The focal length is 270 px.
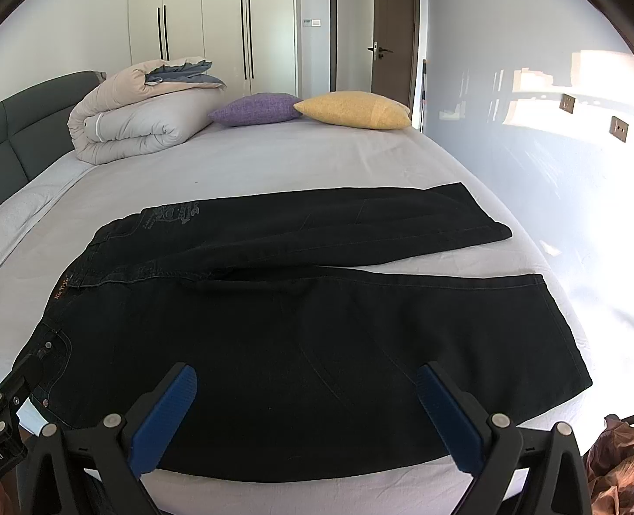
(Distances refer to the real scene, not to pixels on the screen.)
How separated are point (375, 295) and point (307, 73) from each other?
318.2 centimetres

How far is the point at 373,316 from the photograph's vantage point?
0.27 m

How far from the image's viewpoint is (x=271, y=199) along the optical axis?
0.47m

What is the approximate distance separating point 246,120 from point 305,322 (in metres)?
1.00

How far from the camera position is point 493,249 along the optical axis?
0.37m

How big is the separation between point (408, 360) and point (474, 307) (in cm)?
12.0

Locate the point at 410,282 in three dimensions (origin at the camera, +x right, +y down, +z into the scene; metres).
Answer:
(0.114, 0.029, 0.313)

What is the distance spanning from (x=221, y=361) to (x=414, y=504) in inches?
8.36

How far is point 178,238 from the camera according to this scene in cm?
37.9

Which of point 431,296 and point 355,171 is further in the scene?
point 355,171

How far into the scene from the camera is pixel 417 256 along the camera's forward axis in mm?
353

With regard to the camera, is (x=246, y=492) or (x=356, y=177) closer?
(x=246, y=492)

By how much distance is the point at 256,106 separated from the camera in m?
0.96

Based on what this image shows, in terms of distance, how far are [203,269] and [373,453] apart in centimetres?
27.9

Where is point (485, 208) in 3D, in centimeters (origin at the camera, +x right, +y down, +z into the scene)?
(34.4, -11.0, 46.9)

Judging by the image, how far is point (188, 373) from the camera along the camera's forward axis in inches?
3.73

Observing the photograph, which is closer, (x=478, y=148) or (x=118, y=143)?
(x=118, y=143)

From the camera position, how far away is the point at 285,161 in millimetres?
638

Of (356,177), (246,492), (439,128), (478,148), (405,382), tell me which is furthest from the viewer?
(439,128)

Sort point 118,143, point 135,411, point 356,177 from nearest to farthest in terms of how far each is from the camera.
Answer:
1. point 135,411
2. point 356,177
3. point 118,143

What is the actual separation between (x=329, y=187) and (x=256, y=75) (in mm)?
2600

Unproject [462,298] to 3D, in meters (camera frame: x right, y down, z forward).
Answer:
(0.178, 0.046, 0.291)

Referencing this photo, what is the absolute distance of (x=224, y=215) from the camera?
0.43 meters
